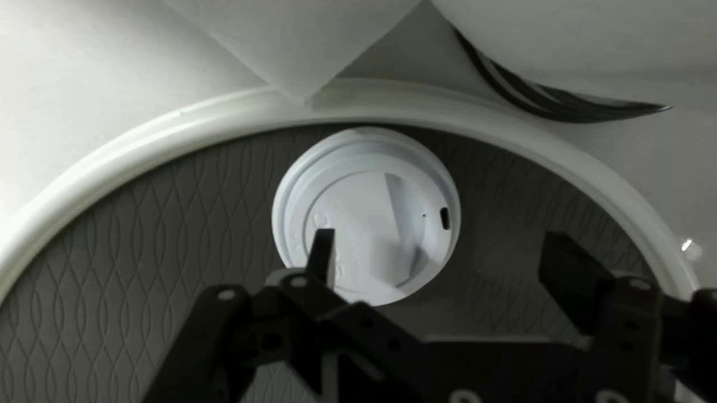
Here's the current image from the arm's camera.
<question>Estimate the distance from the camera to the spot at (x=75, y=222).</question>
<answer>approximately 19.0 cm</answer>
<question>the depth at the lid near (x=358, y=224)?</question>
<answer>approximately 18.5 cm</answer>
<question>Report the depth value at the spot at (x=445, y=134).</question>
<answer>approximately 19.4 cm</answer>
